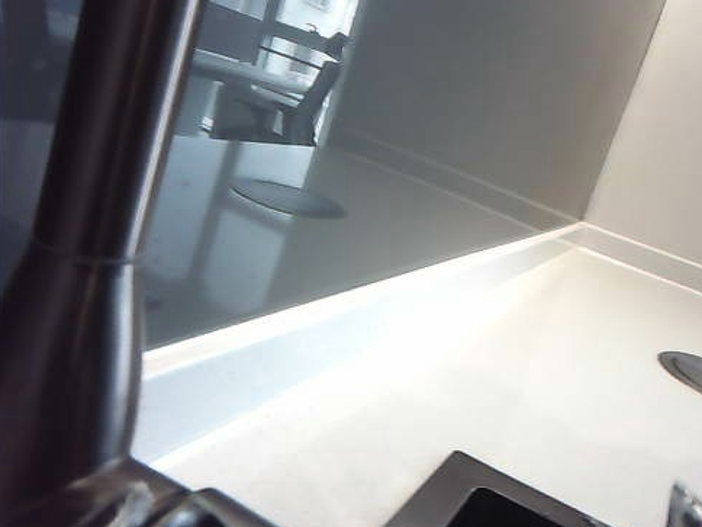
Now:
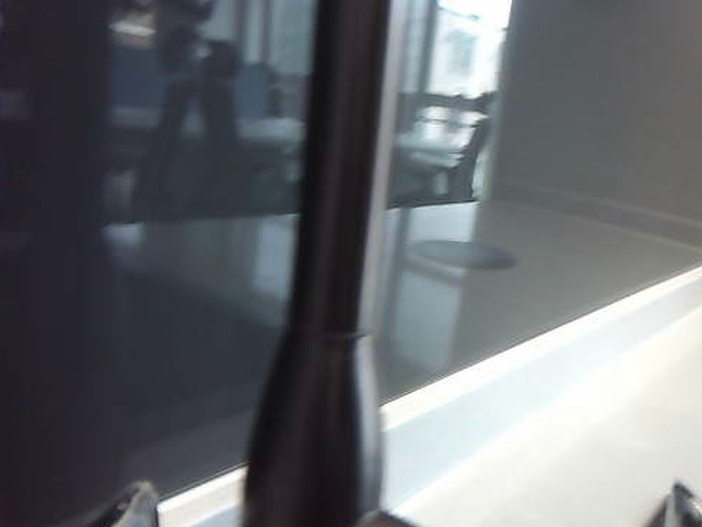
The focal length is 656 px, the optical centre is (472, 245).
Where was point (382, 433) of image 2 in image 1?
[139, 375]
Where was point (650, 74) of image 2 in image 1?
[501, 45]
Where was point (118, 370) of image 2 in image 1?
out of view
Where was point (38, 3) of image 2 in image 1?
out of view
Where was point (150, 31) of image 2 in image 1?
out of view
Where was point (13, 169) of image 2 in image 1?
out of view
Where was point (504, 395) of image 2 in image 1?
[306, 344]
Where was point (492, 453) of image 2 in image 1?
[285, 402]
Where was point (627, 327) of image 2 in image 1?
[444, 289]
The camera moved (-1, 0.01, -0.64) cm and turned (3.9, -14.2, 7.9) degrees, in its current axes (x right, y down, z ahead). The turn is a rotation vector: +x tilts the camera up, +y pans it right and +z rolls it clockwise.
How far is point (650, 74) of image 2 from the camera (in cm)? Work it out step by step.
In image 1: (501, 45)
Lens distortion: small
Without the rotation = (501, 45) rotated by (-3.9, 14.2, -7.9) degrees = (641, 73)
Disparity in x = 641 - 650 = -9 px, too small to triangulate
Depth ~ 61.8 cm
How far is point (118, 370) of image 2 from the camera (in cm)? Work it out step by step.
In image 1: out of view, so can't triangulate
Depth ~ 23.2 cm
